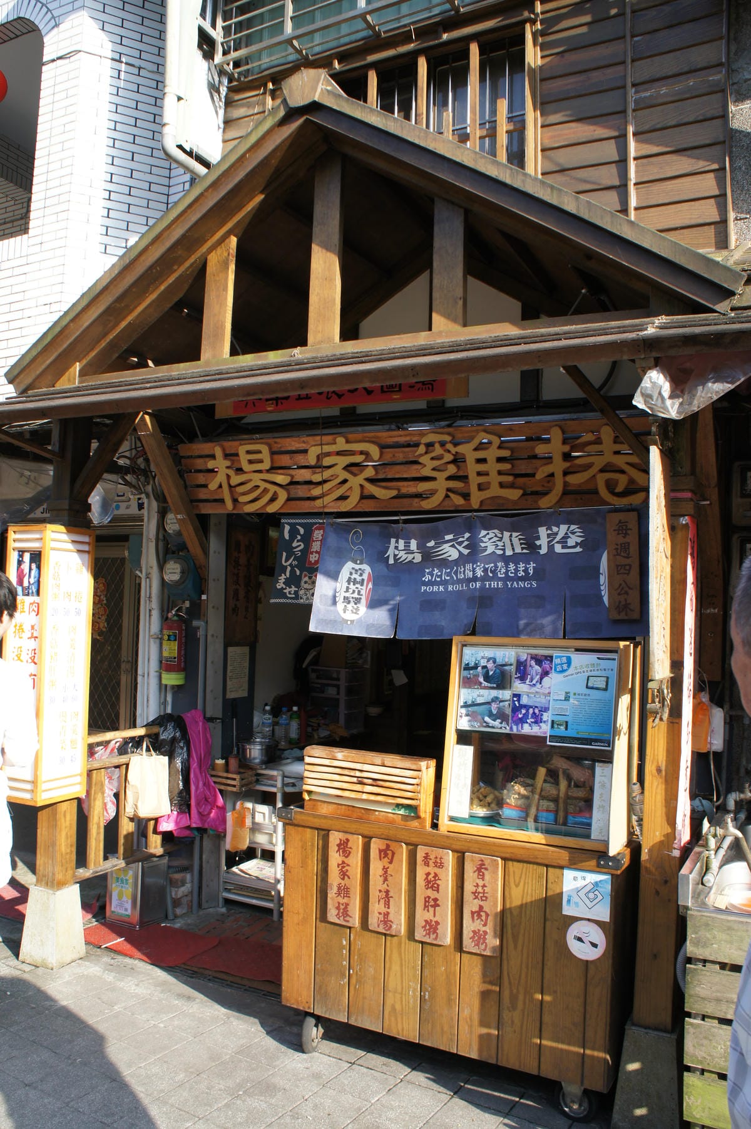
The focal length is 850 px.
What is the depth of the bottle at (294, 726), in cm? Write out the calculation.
Opposite edges: (294, 706), (294, 745)
True size ≈ 22.5 cm
Apparent size = 745 - 706 = 39 px
Depth = focal length * true size / apparent size = 850 * 22.5 / 39 = 490.4 cm
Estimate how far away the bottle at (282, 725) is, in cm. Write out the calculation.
Opposite edges: (283, 707), (281, 748)
True size ≈ 23.8 cm
Apparent size = sqrt((283 - 281)^2 + (748 - 707)^2) = 41 px
Depth = focal length * true size / apparent size = 850 * 23.8 / 41 = 493.4 cm
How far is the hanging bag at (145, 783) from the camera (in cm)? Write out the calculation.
Opposite edges: (145, 737), (145, 819)
True size ≈ 39.6 cm
Apparent size = 819 - 737 = 82 px
Depth = focal length * true size / apparent size = 850 * 39.6 / 82 = 410.5 cm
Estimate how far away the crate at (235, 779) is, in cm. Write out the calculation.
Opposite edges: (211, 778), (256, 777)
True size ≈ 23.0 cm
Apparent size = sqrt((256 - 211)^2 + (778 - 777)^2) = 45 px
Depth = focal length * true size / apparent size = 850 * 23.0 / 45 = 434.4 cm
